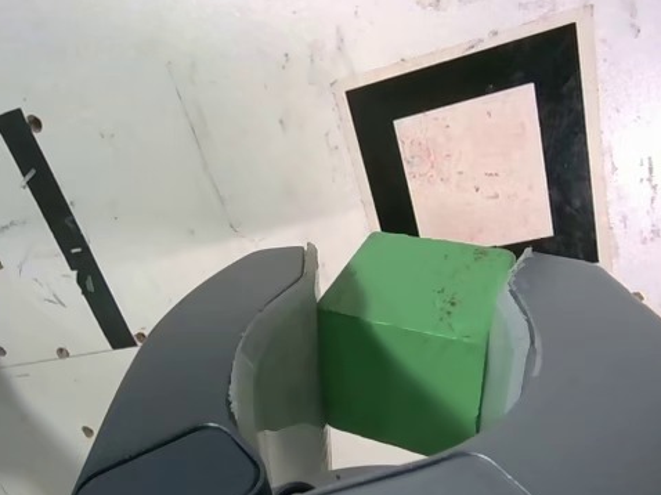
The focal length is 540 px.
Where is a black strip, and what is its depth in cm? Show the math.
Position in the image: (13, 127)
Edges: (5, 112), (124, 348)
Size in pixels = sqrt((124 - 5)^2 + (348 - 112)^2) = 264 px
Real size: about 15.0 cm
Depth = focal length * real size / size in pixels = 540 * 15.0 / 264 = 30.7 cm
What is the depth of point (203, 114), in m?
0.265
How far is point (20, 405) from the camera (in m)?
0.393
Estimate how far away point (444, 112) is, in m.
0.240
